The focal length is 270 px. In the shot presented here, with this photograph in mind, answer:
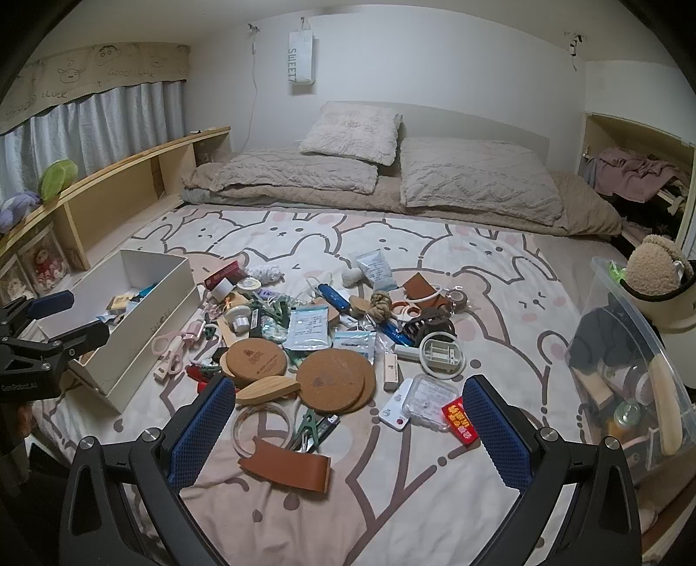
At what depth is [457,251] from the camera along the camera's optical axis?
0.699 meters

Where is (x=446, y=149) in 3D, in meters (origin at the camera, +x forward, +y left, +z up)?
(0.925, -0.392, 0.616)

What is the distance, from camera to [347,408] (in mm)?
347

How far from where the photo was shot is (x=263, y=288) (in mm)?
571

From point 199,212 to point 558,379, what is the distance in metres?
1.224

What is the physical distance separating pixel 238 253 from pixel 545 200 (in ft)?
3.606

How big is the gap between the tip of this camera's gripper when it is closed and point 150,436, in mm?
95

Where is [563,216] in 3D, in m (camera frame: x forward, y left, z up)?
(0.782, -0.850, 0.333)

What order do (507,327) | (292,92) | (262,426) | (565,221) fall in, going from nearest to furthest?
(262,426)
(507,327)
(565,221)
(292,92)

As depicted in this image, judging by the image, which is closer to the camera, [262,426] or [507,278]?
[262,426]

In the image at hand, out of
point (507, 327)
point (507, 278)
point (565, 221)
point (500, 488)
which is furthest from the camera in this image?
point (565, 221)

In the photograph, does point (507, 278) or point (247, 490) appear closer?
point (247, 490)

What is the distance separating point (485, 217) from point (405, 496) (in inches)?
35.88

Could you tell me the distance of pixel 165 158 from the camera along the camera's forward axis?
0.975 meters

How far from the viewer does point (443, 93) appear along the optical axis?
0.935 m

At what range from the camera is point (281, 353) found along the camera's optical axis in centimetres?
42.1

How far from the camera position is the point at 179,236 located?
0.777 meters

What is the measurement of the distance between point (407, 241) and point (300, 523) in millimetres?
699

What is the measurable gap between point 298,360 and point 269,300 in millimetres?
167

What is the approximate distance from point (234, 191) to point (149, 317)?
2.425 ft

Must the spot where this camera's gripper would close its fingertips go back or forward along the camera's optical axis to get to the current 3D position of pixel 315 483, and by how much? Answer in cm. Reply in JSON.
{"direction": "forward", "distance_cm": 11.7}

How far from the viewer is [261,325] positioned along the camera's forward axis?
1.525 feet

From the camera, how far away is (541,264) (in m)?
0.636

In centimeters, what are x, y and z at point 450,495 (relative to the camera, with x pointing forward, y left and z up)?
(24.3, -11.9, -23.2)

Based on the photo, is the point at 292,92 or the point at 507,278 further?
the point at 292,92

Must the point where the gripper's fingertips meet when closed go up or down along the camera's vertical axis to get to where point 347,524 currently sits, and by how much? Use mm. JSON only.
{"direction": "down", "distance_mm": 213}

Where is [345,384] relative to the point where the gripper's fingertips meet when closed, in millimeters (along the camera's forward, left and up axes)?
(234, 8, -81)
